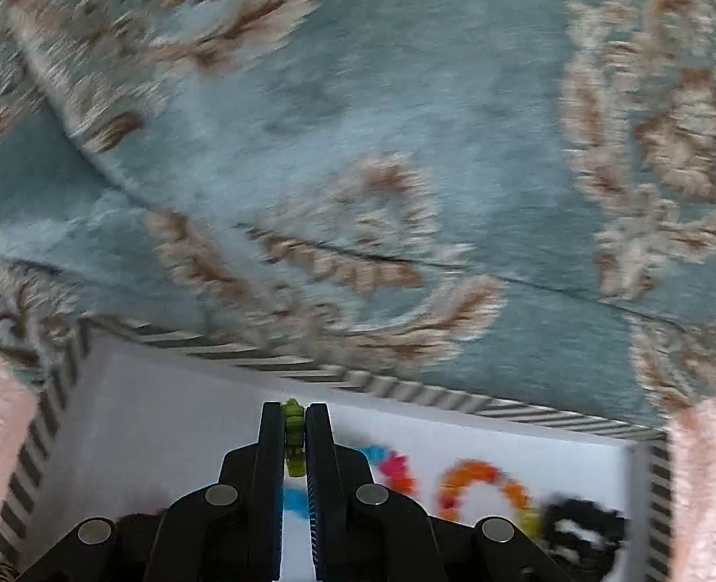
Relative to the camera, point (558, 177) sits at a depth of 7.5 inches.
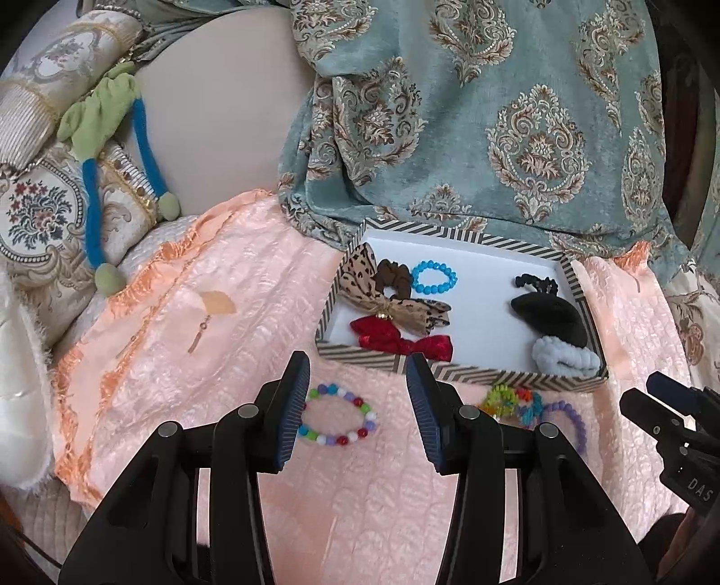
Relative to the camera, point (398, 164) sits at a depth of 17.1 inches.
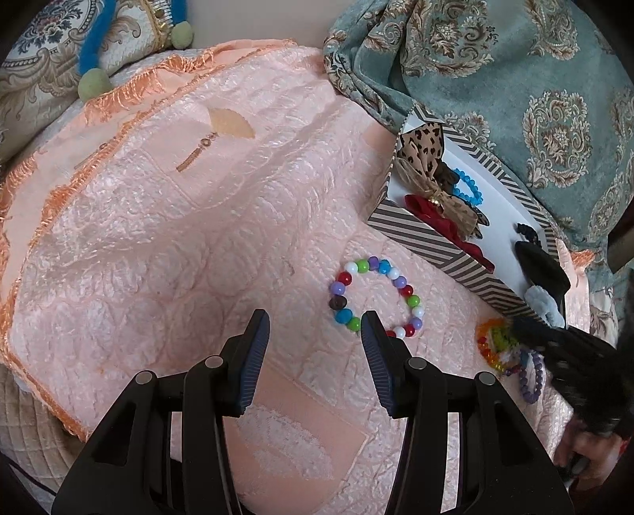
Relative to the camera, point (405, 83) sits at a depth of 12.1 inches.
